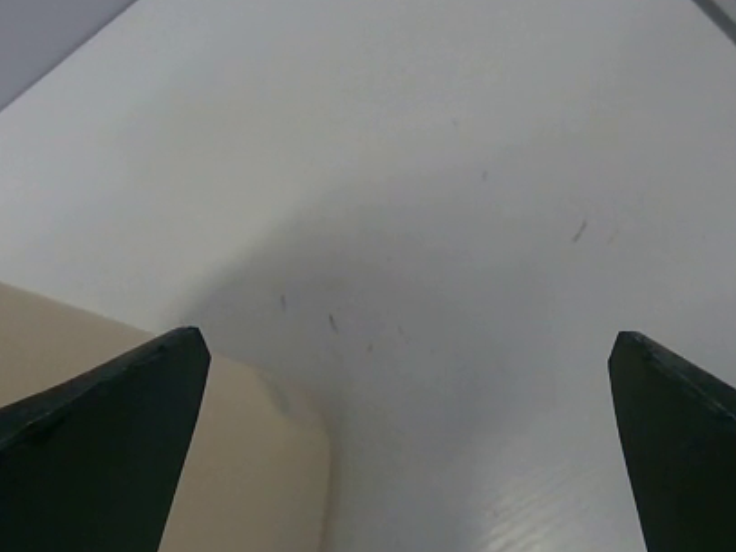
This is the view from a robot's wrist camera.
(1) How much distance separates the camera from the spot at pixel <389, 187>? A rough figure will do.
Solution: Seen from the camera, the spot at pixel <389, 187> lies at a depth of 42 centimetres.
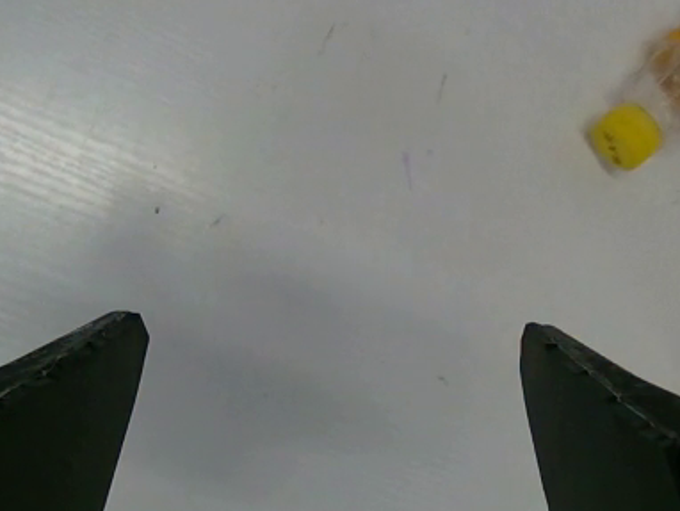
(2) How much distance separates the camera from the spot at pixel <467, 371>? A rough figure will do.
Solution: Seen from the camera, the spot at pixel <467, 371> lies at a depth of 37 centimetres.
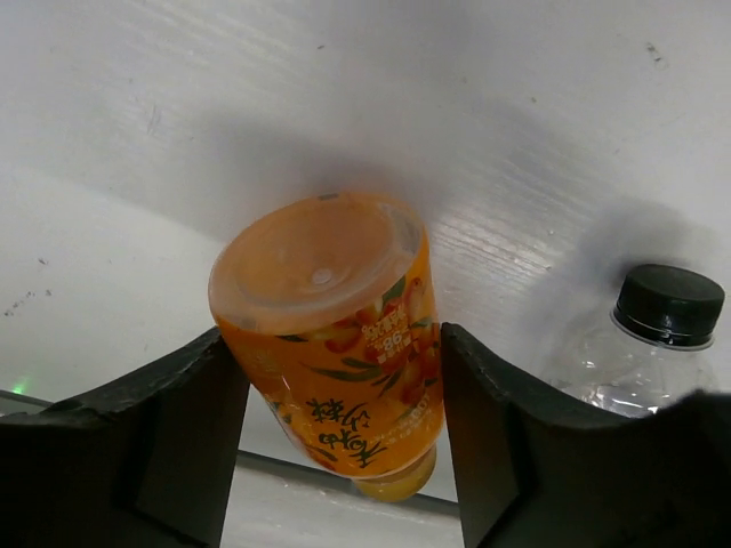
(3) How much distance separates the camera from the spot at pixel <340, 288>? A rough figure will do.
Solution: Seen from the camera, the spot at pixel <340, 288> lies at a depth of 11 centimetres.
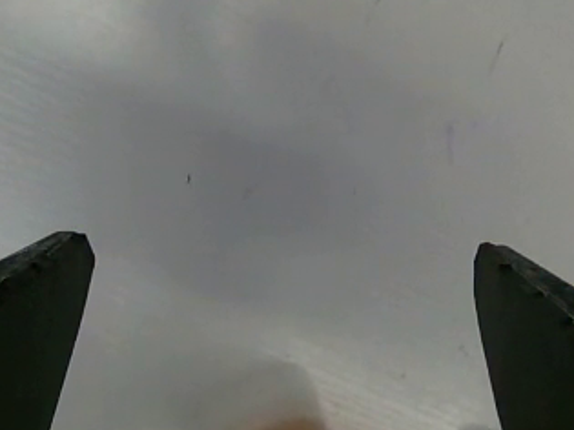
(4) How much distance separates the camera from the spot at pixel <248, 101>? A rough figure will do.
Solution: Seen from the camera, the spot at pixel <248, 101> lies at a depth of 32 centimetres.
